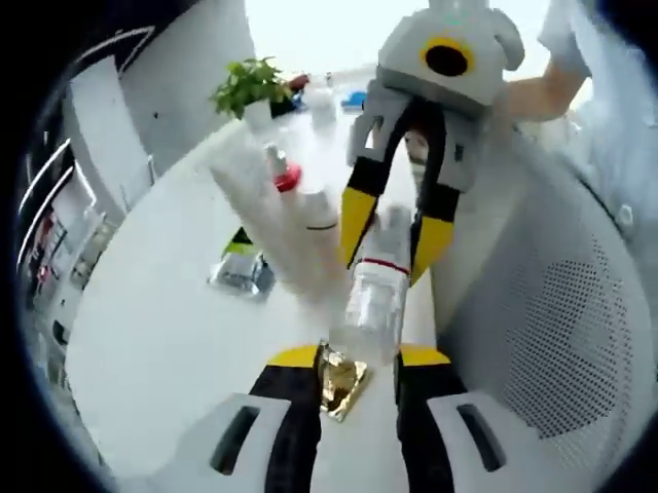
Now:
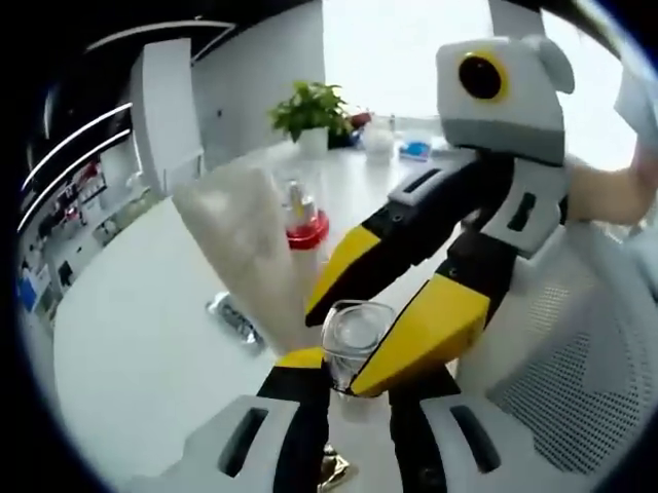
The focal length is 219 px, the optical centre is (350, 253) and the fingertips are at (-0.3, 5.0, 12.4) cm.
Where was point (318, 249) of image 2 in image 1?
[296, 189]
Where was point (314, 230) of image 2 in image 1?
[290, 176]
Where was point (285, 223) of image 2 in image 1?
[271, 173]
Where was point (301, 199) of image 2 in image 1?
[277, 155]
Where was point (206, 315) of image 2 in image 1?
[208, 287]
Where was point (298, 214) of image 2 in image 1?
[277, 165]
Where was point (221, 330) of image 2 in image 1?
[225, 294]
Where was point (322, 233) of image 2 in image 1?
[296, 179]
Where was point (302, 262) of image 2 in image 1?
[288, 200]
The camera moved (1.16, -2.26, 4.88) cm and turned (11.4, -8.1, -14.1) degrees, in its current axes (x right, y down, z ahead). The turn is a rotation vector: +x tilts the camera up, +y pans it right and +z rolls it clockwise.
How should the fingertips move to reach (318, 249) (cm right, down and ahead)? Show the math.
Same point in image 1: (296, 189)
Lens distortion: small
Corrected for the turn = (296, 189) rotated by (-11.4, 8.1, 14.1) degrees = (340, 228)
Parallax in x = 340 − 318 = 22 px
Pixels from centre = 340 − 350 = -10 px
Depth = (focal length × move right − pixels from centre × move ahead) / parallax = (219 × 1.16 − (-10) × 4.88) / 22 = (254.04 − (-48.8)) / 22 = 302.84 / 22 = 13.8 cm
Right of the camera = (x − centre x) × depth / focal length = (318 − 350) × 13.8 / 219 = -2.0 cm
Down from the camera = (y − centre y) × depth / focal length = (249 − 253) × 13.8 / 219 = -0.3 cm
From the fingertips = (right, down, depth) − fingertips = (-2.0, -0.3, 13.8) − (-0.3, 5.0, 12.4) = (-1.7, -5.3, 1.4) cm
Between the fingers? no
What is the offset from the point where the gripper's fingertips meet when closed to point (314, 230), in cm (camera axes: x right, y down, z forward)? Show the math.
Same point in image 1: (290, 176)
Lens distortion: too large to triangulate
Estimated depth ≈ 14.1 cm
Right of the camera = (x − centre x) × depth / focal length = (314 − 350) × 14.1 / 219 = -2.3 cm
Down from the camera = (y − centre y) × depth / focal length = (230 − 253) × 14.1 / 219 = -1.5 cm
From the fingertips = (right, down, depth) − fingertips = (-2.3, -1.5, 14.1) − (-0.3, 5.0, 12.4) = (-2.0, -6.5, 1.7) cm
Between the fingers? no
